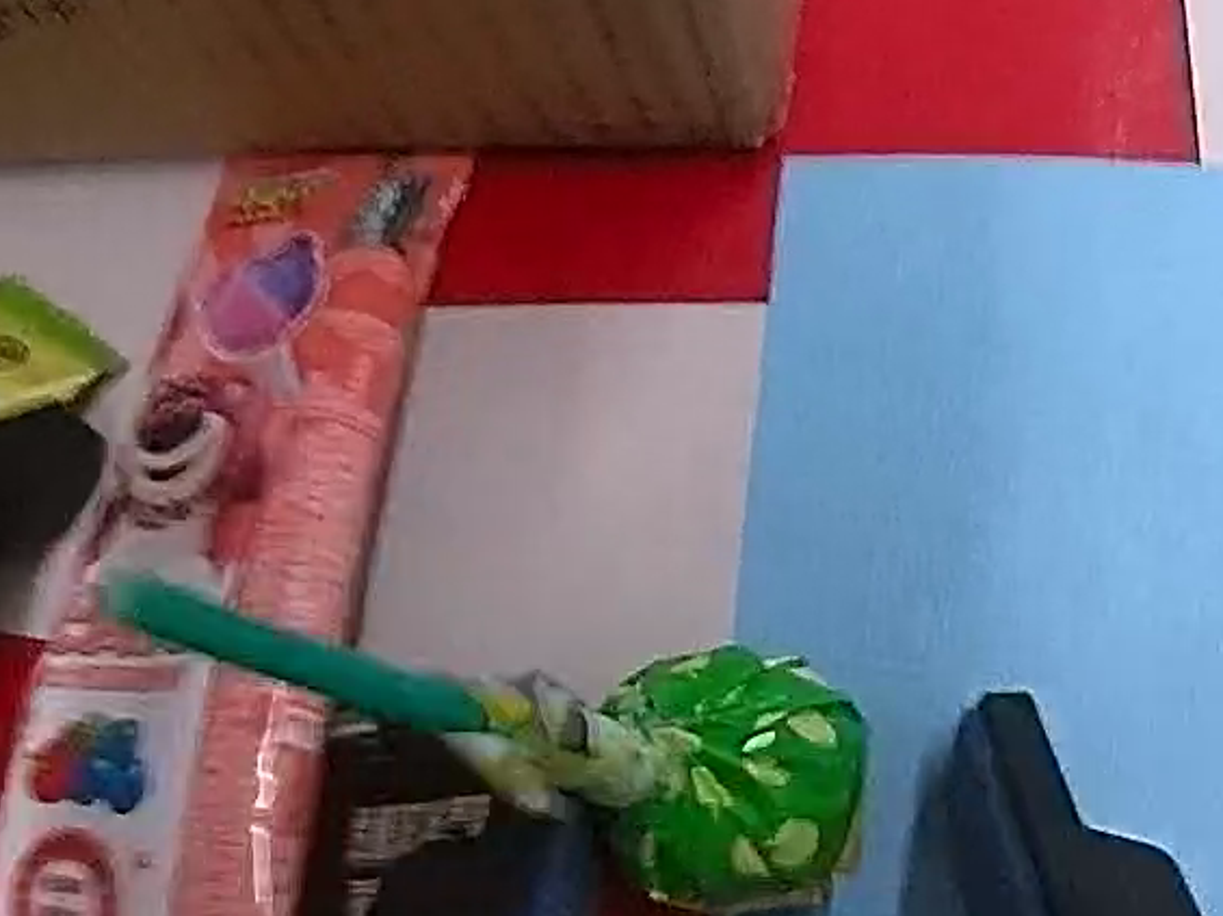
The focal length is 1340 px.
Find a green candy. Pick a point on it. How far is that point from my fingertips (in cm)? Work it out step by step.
Where the fingertips would meet: at (788, 745), depth ≈ 12.9 cm
Green candy: at (752, 815), depth ≈ 11.1 cm
Ahead = object depth − fingertip depth = 11.1 − 12.9 = -1.8 cm
Right of the fingertips ≈ -0.3 cm
Down from the fingertips ≈ 0.1 cm
Total distance = √(ahead² + right² + down²) = √((-1.8)² + (-0.3)² + 0.1²) = 1.8 cm
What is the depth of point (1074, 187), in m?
0.152
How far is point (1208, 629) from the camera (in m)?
0.129
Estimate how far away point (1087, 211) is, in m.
0.150
